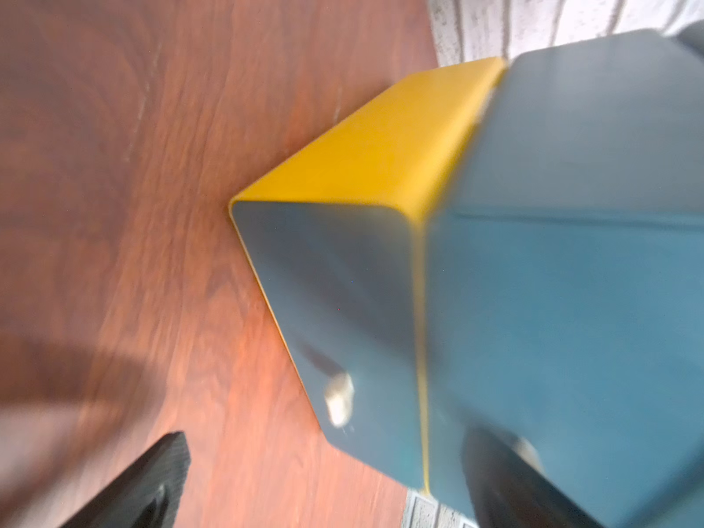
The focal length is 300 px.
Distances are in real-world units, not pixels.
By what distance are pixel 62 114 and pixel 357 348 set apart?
0.11 m

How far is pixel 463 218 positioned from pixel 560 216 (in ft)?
0.06

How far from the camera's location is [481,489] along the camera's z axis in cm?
8.5

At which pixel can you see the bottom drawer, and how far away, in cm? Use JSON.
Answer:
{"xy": [337, 297], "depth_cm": 10.8}

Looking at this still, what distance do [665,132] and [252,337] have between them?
0.15 metres

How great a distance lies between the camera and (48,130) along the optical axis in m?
0.07

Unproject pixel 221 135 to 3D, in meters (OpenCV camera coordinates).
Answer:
(-0.049, -0.045, 0.108)

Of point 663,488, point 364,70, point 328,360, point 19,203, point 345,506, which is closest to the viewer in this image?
point 19,203

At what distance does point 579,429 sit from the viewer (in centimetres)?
9.2

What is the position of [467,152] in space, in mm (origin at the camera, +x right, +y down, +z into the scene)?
(37, -34, 100)

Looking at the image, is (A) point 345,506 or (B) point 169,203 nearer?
(B) point 169,203

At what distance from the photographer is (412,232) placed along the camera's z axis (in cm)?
7.9

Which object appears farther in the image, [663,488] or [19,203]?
[663,488]

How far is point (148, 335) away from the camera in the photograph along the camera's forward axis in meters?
0.09

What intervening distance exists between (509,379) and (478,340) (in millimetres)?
16

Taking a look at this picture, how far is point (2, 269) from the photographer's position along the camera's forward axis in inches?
2.42

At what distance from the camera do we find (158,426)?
0.327 feet

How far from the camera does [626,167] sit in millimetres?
73
